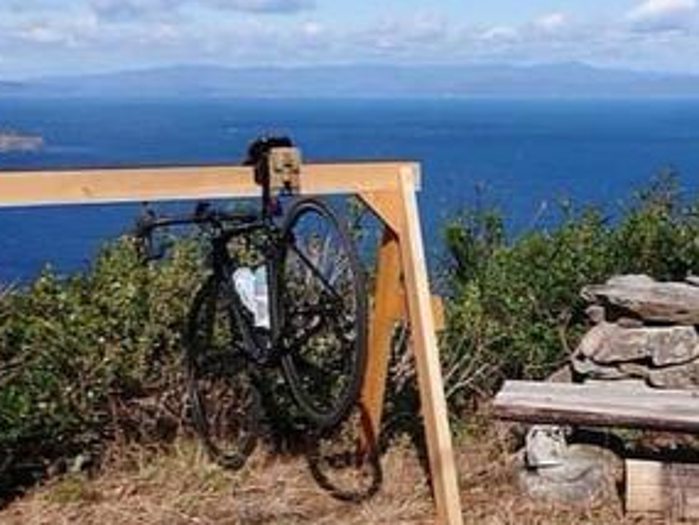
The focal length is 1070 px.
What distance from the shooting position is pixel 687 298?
5.80 metres

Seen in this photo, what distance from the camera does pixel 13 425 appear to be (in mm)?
5231

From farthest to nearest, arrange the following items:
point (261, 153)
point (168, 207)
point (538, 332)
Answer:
point (168, 207)
point (538, 332)
point (261, 153)

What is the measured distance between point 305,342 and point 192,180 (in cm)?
100

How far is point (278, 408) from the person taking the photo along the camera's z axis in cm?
559

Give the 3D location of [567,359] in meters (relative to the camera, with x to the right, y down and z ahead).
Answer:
(1.34, 0.59, 6.48)

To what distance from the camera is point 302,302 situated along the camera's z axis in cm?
506

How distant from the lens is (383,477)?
523cm

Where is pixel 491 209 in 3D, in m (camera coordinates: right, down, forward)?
(1.23, -0.46, 9.13)

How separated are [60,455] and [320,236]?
1876 millimetres

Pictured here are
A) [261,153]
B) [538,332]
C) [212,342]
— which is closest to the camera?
[261,153]

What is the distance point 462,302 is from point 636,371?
1.31 metres

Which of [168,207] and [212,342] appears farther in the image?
[168,207]

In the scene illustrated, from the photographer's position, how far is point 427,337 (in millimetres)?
4610

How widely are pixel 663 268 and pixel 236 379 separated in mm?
3021

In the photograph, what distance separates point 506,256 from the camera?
7.75 m

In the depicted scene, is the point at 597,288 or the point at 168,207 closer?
the point at 597,288

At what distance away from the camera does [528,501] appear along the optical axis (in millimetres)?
4848

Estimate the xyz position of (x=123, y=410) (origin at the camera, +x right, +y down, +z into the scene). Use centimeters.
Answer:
(-113, 74, 566)

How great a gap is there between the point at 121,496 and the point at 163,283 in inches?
47.2

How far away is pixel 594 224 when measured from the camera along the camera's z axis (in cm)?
770

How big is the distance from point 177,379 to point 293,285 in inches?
39.5
